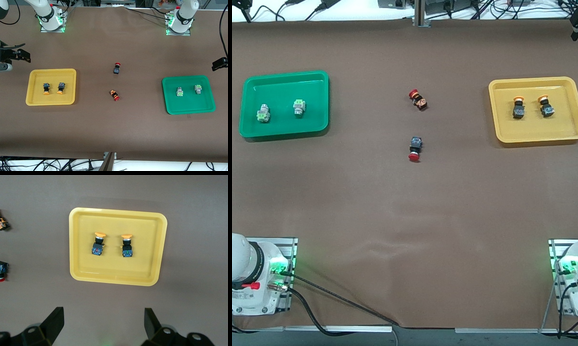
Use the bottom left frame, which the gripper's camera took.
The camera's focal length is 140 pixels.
Query: Any idea how wide the yellow tray at column 150, row 246 is in inches? Round it.
Result: 13 in
Query: Estimate the camera's range to the yellow tray at column 150, row 246. In inches, please. Round it.
Result: 20 in
